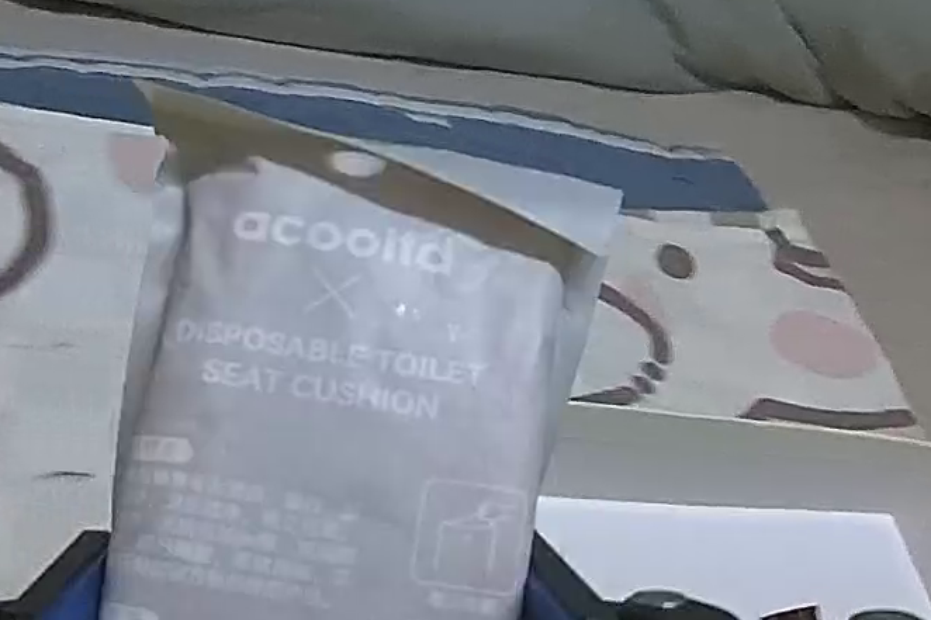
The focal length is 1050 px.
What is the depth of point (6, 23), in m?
0.61
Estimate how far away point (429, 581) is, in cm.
12.8
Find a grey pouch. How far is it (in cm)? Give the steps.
Position in the image: (363, 335)
Edge pixels: (118, 479), (523, 569)
Size in the image = sqrt((523 - 118)^2 + (569 - 479)^2) = 415 px
Actual size: about 5.3 cm
Distance from the camera = focal length * actual size / size in the image = 1050 * 5.3 / 415 = 13.4 cm
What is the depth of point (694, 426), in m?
0.41
